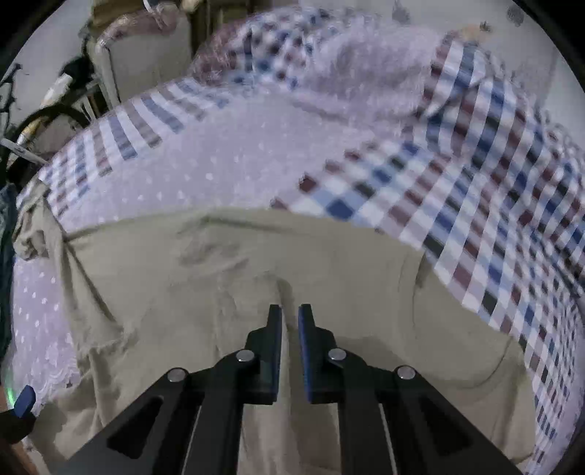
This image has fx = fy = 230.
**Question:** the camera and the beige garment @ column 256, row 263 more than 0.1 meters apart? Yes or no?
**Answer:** Yes.

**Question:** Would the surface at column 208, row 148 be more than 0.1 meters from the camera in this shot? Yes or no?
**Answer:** Yes.

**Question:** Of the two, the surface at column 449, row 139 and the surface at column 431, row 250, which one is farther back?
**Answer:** The surface at column 449, row 139.

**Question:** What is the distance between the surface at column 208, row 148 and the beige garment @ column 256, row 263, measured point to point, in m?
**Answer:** 0.190 meters.

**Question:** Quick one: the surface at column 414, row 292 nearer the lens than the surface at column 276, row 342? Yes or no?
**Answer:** No.

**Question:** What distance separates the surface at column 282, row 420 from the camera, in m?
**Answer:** 0.125 meters.

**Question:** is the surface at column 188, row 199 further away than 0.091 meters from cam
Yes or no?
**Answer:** Yes.

